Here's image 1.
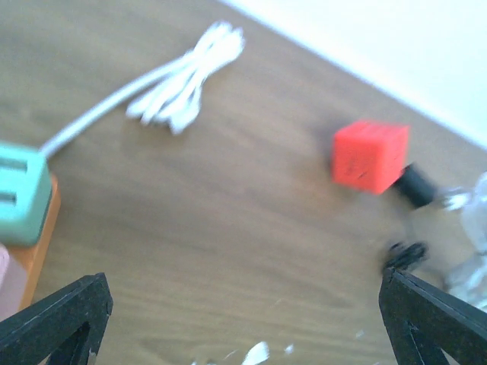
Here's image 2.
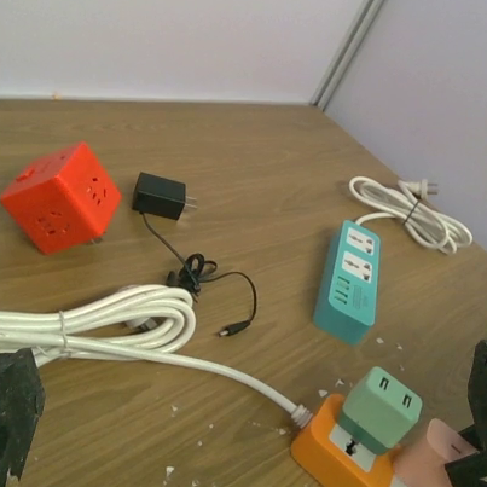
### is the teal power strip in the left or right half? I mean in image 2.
Right

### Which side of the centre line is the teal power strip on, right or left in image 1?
Left

